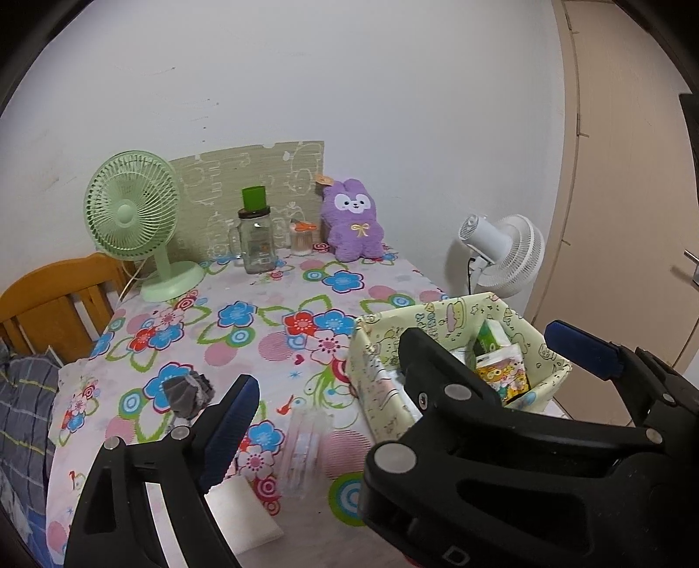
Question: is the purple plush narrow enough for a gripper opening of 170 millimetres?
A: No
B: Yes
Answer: B

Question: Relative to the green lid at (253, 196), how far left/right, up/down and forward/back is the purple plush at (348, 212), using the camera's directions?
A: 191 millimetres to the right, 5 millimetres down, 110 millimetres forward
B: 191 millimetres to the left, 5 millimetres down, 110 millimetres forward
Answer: A

